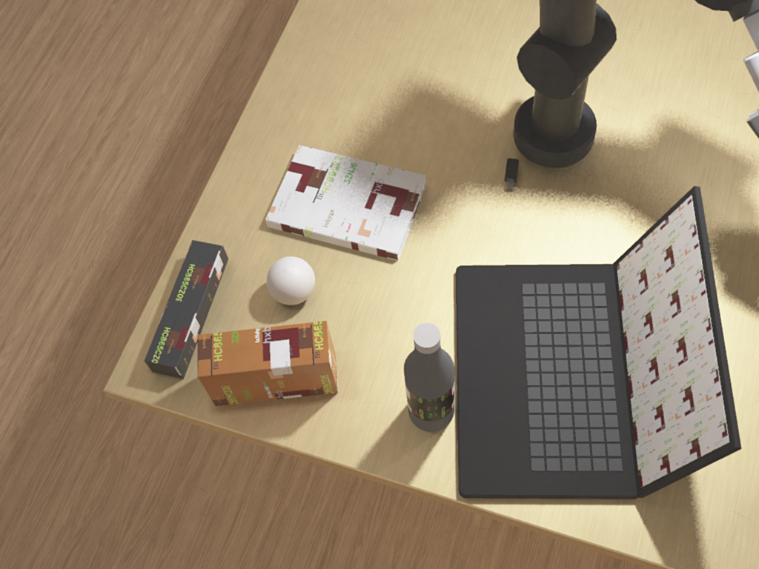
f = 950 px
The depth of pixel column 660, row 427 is 4 feet.
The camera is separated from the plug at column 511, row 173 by 5 feet.
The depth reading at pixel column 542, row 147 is 5 feet.
